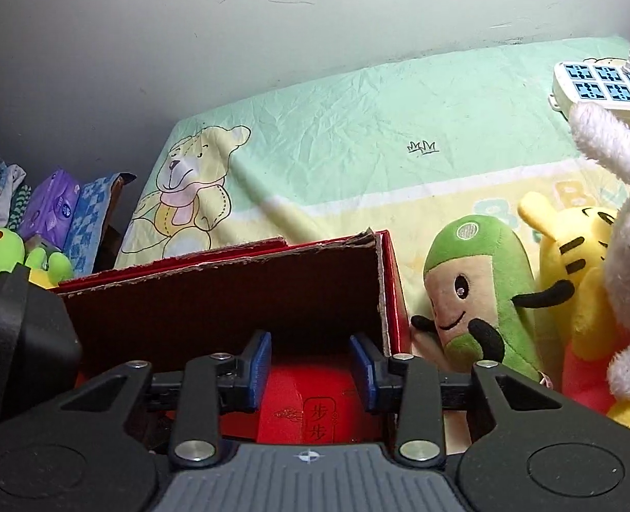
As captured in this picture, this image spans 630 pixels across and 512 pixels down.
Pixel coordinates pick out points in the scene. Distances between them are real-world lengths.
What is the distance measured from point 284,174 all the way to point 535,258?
0.275 m

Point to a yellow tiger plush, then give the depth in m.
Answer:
(576, 271), 0.173 m

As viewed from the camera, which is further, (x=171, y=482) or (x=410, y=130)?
(x=410, y=130)

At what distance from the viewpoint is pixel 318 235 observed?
353mm

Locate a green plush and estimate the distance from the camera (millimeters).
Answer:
(473, 301), 205 millimeters

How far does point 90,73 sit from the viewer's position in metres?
0.501

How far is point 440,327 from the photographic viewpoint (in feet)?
0.759

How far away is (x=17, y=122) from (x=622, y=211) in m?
0.890

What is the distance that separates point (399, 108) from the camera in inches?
16.71

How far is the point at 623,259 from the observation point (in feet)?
0.399

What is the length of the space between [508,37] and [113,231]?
73.3 cm

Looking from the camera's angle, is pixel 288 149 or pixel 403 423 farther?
pixel 288 149

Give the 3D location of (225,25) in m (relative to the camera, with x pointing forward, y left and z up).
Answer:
(0.453, 0.124, 0.318)

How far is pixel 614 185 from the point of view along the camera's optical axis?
276 millimetres

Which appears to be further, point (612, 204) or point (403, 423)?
point (612, 204)

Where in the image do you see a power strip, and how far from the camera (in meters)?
(618, 94), 0.290 meters

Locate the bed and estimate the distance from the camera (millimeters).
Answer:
(361,127), 426 millimeters

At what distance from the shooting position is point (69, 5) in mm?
393

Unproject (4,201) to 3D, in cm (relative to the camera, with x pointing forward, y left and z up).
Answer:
(52.5, 56.5, 9.5)

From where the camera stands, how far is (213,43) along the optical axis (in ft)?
1.556

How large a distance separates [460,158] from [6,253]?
0.565 m
